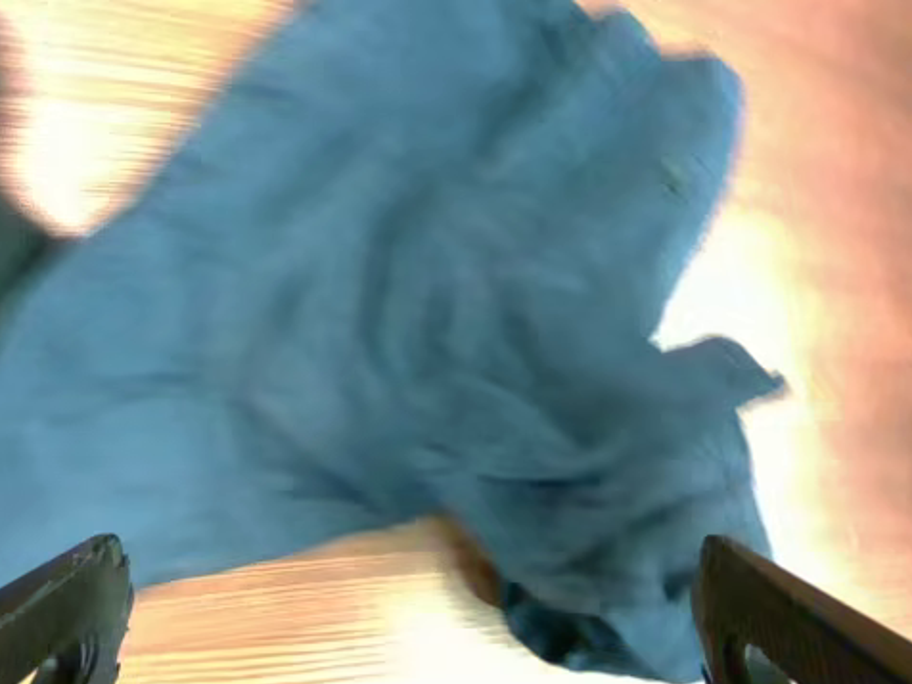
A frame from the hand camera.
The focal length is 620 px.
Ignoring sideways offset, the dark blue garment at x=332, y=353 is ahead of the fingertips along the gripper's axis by 0.215 metres.
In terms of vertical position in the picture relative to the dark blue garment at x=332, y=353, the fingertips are further down.
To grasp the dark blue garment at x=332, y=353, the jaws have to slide left.
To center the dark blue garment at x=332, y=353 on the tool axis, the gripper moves 0.043 metres left and 0.072 metres down.
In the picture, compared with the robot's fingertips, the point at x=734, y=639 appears lower.
